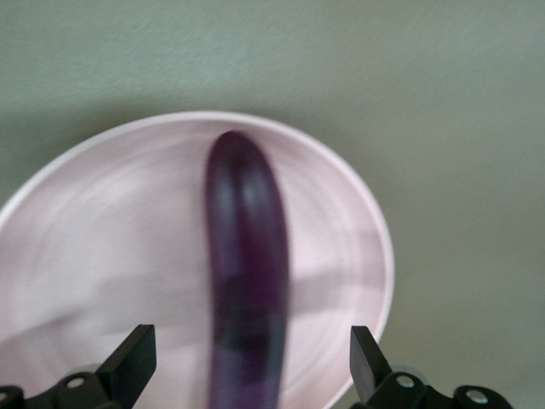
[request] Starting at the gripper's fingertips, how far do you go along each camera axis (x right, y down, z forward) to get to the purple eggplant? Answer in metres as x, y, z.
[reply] (-0.003, -0.060, -0.019)
